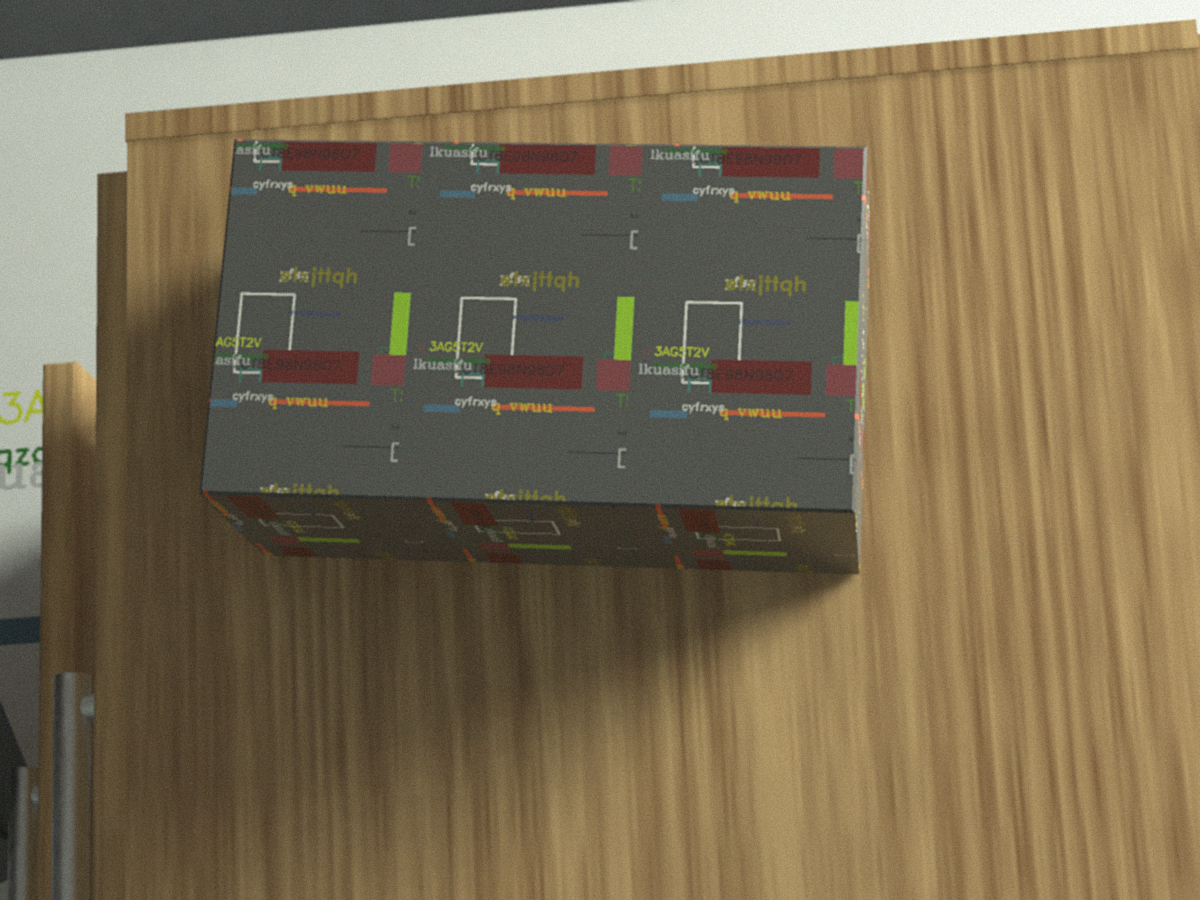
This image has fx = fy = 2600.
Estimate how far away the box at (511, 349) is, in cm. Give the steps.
Actual span ≈ 15.8 cm
Endpoints: (214, 340), (865, 360)
Span in the image = √((865 − 214)² + (360 − 340)²) = 651 px
Distance from the camera = focal length × actual span ÷ span in the image = 2600 × 15.8 ÷ 651 = 63.1 cm
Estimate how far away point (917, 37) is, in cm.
107.2
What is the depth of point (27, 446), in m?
1.069
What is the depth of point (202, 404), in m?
0.700
